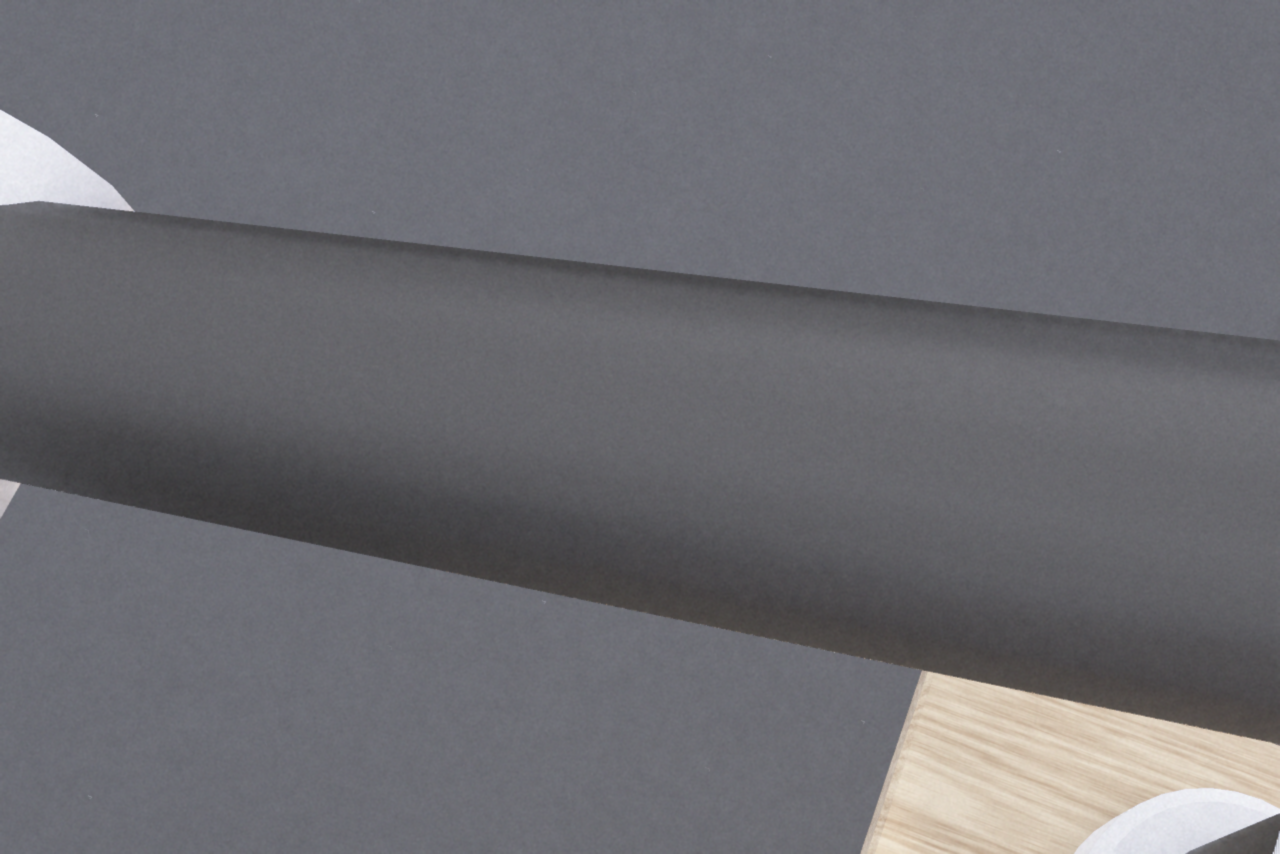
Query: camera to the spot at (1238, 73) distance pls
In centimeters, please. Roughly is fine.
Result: Approx. 128 centimetres.
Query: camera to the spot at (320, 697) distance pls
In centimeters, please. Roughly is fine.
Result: Approx. 113 centimetres.
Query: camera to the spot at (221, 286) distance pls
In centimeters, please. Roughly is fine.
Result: Approx. 24 centimetres.
